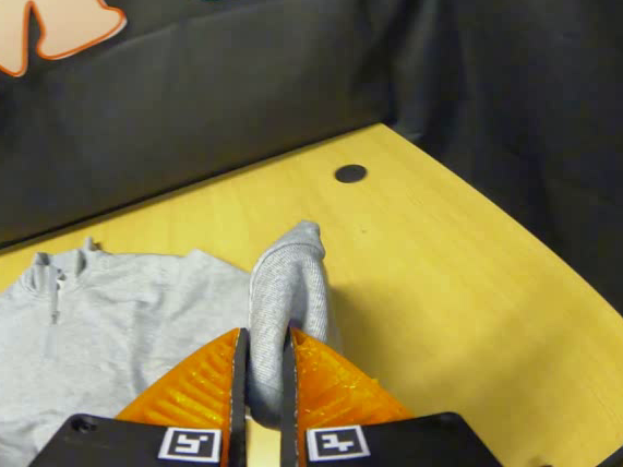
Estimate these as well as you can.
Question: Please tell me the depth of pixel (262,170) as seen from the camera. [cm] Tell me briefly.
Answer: The camera sees pixel (262,170) at a depth of 62.5cm.

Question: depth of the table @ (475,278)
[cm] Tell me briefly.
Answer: The distance from the camera to the table @ (475,278) is 37.5cm.

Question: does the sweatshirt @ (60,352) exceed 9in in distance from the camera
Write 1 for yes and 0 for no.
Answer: 1

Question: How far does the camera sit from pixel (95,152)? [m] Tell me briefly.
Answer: Along the camera's viewing axis, pixel (95,152) is 0.501m out.

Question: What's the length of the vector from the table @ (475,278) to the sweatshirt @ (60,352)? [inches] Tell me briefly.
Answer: A straight line from the table @ (475,278) to the sweatshirt @ (60,352) would be 19.9in long.

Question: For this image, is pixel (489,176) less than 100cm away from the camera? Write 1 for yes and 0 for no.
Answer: 1

